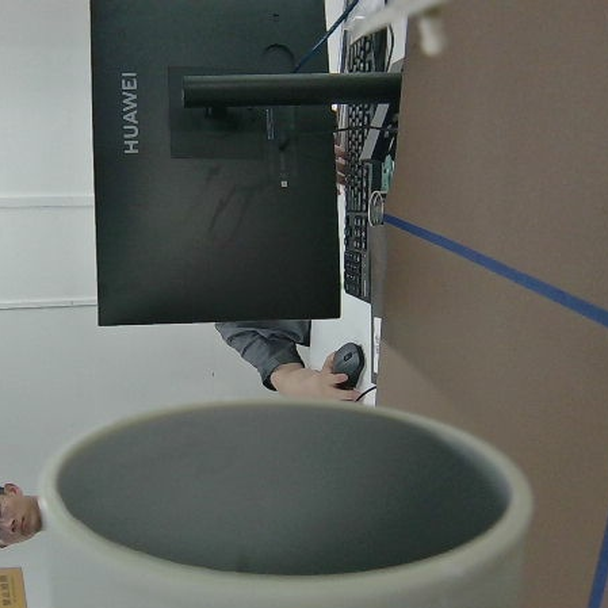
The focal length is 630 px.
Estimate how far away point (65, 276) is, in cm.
263.1
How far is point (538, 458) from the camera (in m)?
0.466
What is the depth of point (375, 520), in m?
0.147
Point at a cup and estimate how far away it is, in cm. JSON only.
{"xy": [272, 524], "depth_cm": 15.1}
